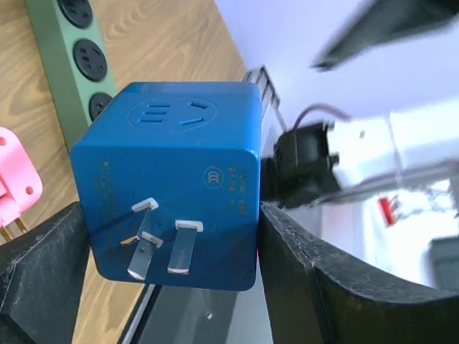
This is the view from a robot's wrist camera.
- true width of the plug at (164, 164): 5.8 cm
- the teal power strip at (74, 91) vs the plug at (164, 164) nearer camera: the plug
- distance between the teal power strip at (74, 91) and the plug at (164, 164): 20.7 cm
